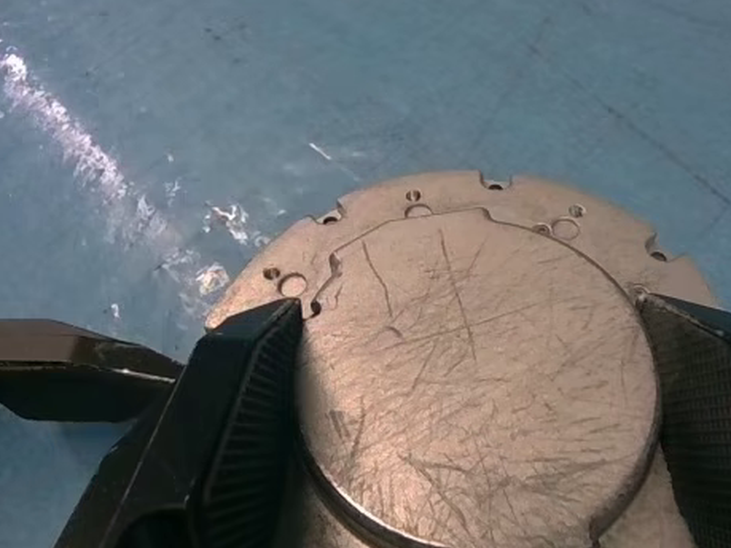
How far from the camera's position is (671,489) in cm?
8.6

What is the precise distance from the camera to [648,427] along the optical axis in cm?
8.4

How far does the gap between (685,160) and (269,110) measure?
12.6 cm

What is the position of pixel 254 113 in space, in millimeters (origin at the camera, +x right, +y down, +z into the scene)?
(-36, -53, 207)

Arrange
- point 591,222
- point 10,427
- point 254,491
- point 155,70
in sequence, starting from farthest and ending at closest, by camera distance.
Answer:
point 155,70
point 10,427
point 591,222
point 254,491

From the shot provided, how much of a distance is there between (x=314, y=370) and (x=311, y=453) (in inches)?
0.52

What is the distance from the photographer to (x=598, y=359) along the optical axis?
0.09 metres

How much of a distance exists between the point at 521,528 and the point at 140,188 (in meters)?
0.17

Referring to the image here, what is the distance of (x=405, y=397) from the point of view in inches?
3.58

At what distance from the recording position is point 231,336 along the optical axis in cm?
8.8

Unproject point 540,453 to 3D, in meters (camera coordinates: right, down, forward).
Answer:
(0.023, 0.024, 0.083)

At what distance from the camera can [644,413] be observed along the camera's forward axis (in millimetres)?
85

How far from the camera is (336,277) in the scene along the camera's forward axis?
0.351ft

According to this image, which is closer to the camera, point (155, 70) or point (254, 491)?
point (254, 491)

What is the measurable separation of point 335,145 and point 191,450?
0.450 feet

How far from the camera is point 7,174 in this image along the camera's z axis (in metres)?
0.23

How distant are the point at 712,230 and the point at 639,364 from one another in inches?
3.05

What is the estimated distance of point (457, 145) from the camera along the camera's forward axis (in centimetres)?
17.9

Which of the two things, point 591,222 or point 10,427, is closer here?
point 591,222

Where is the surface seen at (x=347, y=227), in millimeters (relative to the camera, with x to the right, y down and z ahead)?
(-3, -9, 117)

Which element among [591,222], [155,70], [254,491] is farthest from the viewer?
[155,70]

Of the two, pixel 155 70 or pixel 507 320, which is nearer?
pixel 507 320

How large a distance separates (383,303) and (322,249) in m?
0.02
